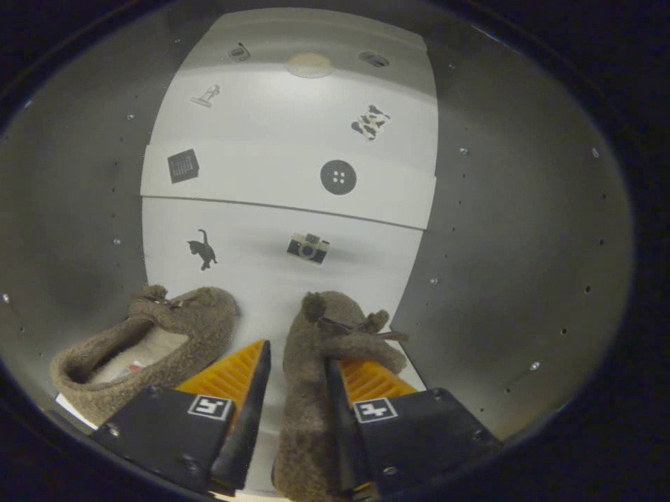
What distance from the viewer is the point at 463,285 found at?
0.189 metres

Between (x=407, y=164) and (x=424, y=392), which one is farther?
(x=407, y=164)

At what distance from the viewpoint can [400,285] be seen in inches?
11.15

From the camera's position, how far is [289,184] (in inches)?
8.84

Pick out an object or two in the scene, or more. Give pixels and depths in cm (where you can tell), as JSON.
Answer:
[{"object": "shoe cabinet", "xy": [54, 230]}, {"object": "white shelf", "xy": [264, 279], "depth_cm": 25.5}]

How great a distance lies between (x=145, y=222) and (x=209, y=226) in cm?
9.5

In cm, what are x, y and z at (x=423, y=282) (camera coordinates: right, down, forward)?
(10.4, 4.0, 25.1)

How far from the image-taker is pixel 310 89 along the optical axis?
192 mm

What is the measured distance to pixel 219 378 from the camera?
0.283ft

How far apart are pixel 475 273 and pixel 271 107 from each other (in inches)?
10.78

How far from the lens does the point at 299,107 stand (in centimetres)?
19.8

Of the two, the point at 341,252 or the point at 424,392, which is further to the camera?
the point at 341,252

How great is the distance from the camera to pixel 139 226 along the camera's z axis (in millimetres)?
205

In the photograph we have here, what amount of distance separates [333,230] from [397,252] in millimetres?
83

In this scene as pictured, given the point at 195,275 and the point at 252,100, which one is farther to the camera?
the point at 195,275

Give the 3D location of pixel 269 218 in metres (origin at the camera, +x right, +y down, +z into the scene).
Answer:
(-0.068, -0.040, 0.234)

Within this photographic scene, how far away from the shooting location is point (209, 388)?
0.076 metres

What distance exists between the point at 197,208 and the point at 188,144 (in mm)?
88
